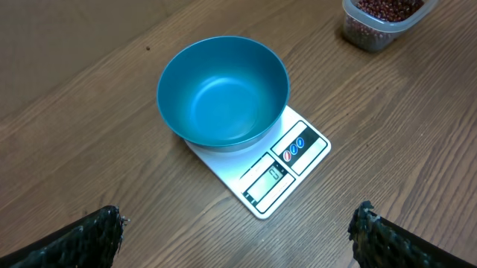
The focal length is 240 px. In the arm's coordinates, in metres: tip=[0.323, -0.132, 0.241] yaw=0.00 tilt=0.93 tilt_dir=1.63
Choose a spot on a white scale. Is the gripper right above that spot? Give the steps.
White scale: pixel (262, 170)
Spot straight below the gripper: (251, 246)
Offset right in the picture ≈ 0.017 m
Offset up in the picture ≈ 0.095 m
Picture right, in the arm's axes = (cos(yaw), sin(yaw)) = (cos(0.00), sin(0.00)) = (1.000, 0.000)
Picture up, in the arm's axes = (-sin(yaw), cos(yaw)) = (0.000, 1.000)
Move = offset right × picture right + offset up × picture up = 0.017 × (1.000, 0.000) + 0.095 × (0.000, 1.000) = (0.017, 0.095) m
Target = tip + move = (0.323, -0.132) + (0.017, 0.095) = (0.340, -0.037) m
Length of the move = √(0.017² + 0.095²) = 0.097 m
Lined up (within 0.02 m)? 0.097 ≥ 0.02, so no
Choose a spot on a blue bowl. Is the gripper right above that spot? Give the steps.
Blue bowl: pixel (224, 85)
Spot straight below the gripper: (251, 246)
Offset right in the picture ≈ -0.038 m
Offset up in the picture ≈ 0.226 m
Picture right, in the arm's axes = (cos(yaw), sin(yaw)) = (cos(0.00), sin(0.00)) = (1.000, 0.000)
Picture up, in the arm's axes = (-sin(yaw), cos(yaw)) = (0.000, 1.000)
Move = offset right × picture right + offset up × picture up = -0.038 × (1.000, 0.000) + 0.226 × (0.000, 1.000) = (-0.038, 0.226) m
Target = tip + move = (0.323, -0.132) + (-0.038, 0.226) = (0.285, 0.094) m
Length of the move = √((-0.038)² + 0.226²) = 0.229 m
Lined up (within 0.02 m)? 0.229 ≥ 0.02, so no
